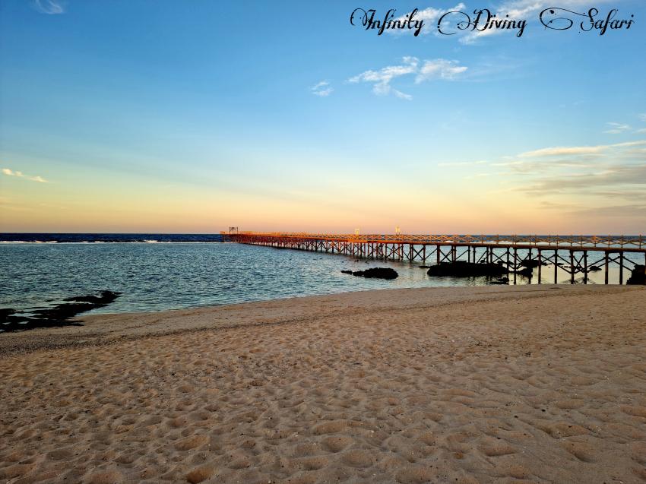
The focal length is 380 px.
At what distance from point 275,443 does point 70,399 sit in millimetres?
4069

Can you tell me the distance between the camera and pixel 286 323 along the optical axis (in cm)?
1284

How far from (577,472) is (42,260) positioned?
61.1 metres

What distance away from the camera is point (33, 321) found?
15633 millimetres

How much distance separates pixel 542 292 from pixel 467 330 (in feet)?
41.0

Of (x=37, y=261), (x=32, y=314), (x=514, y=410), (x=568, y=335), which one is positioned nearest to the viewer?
(x=514, y=410)

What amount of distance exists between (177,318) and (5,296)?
1442cm

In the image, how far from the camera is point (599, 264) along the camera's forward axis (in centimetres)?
5403

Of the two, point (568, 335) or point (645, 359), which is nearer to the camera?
point (645, 359)

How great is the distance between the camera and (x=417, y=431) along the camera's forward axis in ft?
15.7

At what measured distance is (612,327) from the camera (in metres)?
10.0

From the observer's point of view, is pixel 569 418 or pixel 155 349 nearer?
pixel 569 418

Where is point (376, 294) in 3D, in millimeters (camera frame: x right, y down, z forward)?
(3027, 2962, 21531)

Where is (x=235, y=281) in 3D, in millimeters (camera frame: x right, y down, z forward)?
(-6878, 3124, 30125)

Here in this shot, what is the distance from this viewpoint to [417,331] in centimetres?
1048

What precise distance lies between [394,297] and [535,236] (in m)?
29.2

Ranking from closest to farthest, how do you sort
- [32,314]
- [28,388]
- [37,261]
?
[28,388] → [32,314] → [37,261]

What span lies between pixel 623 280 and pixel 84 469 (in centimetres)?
4775

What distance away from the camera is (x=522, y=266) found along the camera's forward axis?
150 feet

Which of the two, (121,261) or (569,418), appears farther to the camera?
(121,261)

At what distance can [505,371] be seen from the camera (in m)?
6.87

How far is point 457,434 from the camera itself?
184 inches

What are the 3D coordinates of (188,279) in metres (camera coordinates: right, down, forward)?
(-11.15, 3.08, 31.52)
